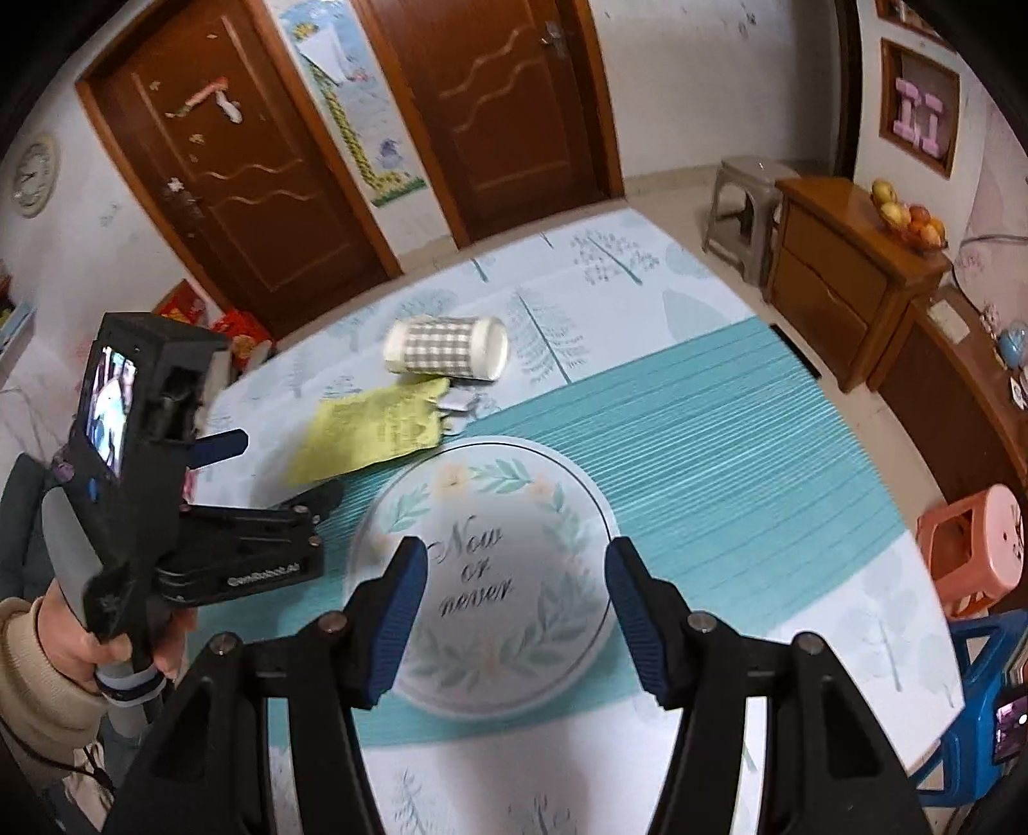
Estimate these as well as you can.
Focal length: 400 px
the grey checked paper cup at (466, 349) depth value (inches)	11.5
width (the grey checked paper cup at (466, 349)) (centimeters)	4.7
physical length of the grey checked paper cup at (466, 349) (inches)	4.1
